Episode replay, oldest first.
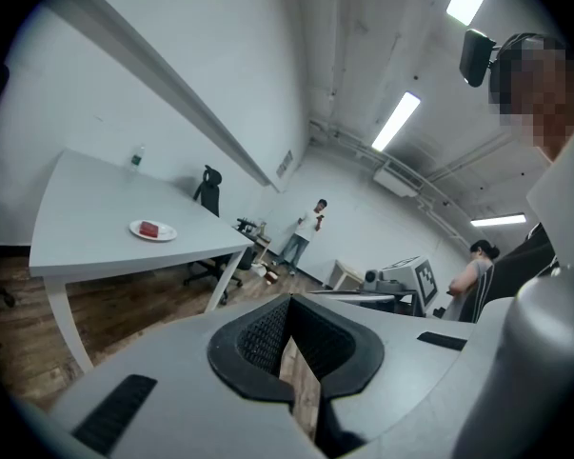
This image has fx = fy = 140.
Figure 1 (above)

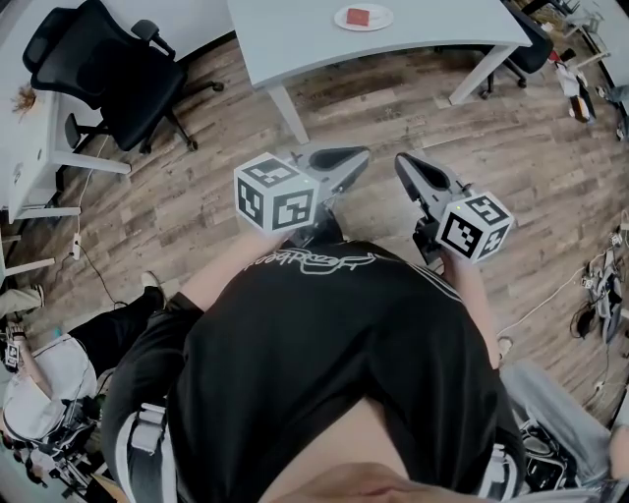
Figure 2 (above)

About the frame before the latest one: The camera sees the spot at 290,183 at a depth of 3.40 meters.
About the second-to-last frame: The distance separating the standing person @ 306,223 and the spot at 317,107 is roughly 2.21 meters.
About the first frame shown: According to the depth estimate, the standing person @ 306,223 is 2.82 meters from the camera.
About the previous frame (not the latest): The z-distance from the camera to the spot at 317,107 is 2.06 meters.
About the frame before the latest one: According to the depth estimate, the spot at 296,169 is 3.38 meters from the camera.
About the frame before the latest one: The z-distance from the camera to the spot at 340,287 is 3.15 meters.
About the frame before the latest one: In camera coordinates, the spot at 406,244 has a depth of 2.88 meters.
